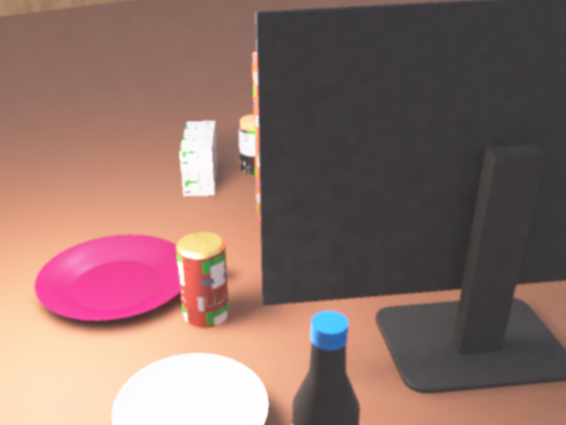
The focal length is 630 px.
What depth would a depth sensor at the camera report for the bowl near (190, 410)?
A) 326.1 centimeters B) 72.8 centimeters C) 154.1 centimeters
B) 72.8 centimeters
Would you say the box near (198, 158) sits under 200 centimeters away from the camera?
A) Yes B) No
A) Yes
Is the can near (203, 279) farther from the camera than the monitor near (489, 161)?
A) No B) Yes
B) Yes
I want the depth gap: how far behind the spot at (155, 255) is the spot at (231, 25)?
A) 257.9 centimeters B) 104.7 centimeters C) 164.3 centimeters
C) 164.3 centimeters
